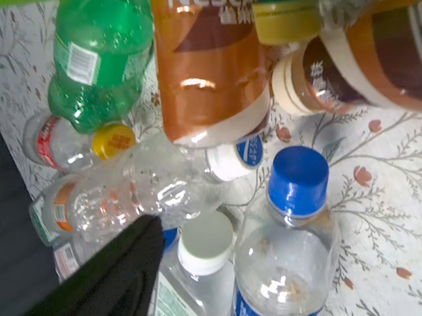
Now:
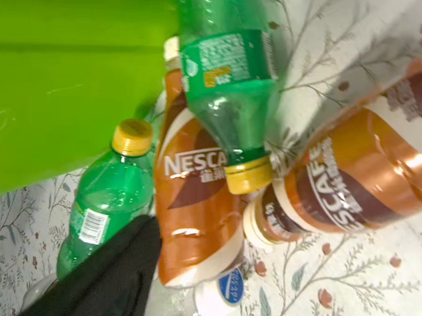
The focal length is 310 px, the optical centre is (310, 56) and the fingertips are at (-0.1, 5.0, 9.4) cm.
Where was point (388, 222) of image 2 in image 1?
out of view
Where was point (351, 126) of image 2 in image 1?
out of view
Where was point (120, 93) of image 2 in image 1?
out of view
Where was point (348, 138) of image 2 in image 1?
out of view
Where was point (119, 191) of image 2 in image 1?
[110, 28]
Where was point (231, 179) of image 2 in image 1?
[262, 24]
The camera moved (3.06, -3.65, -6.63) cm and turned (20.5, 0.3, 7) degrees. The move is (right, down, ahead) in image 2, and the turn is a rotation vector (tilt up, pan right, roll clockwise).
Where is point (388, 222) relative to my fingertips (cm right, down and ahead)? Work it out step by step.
In image 1: out of view, so can't triangulate
Depth ≈ 14.3 cm
Right of the camera ≈ 3.6 cm
Down from the camera ≈ 7.2 cm
Offset = (right, down, depth) − fingertips = (3.6, 7.2, 14.3) − (-0.1, 5.0, 9.4) = (3.7, 2.2, 4.9) cm
If I closed now, would that point be between the fingertips? no
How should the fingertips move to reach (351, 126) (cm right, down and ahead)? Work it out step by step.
In image 1: out of view, so can't triangulate
Depth ≈ 14.2 cm
Right of the camera ≈ 1.9 cm
Down from the camera ≈ 3.0 cm
Offset = (right, down, depth) − fingertips = (1.9, 3.0, 14.2) − (-0.1, 5.0, 9.4) = (2.0, -2.0, 4.8) cm
If I closed now, would that point be between the fingertips? no
